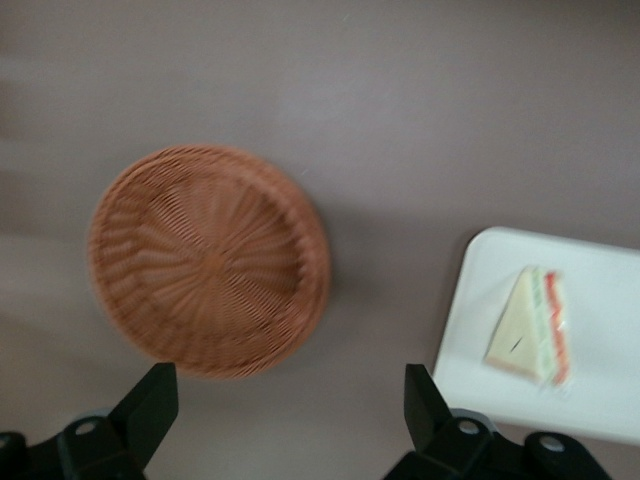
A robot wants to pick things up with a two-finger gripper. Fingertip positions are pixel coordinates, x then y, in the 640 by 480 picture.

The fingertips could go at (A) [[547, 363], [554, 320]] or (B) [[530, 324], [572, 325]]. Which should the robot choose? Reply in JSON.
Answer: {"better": "B", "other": "finger_hits_object"}

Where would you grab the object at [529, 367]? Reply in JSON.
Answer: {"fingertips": [[528, 325], [576, 330]]}

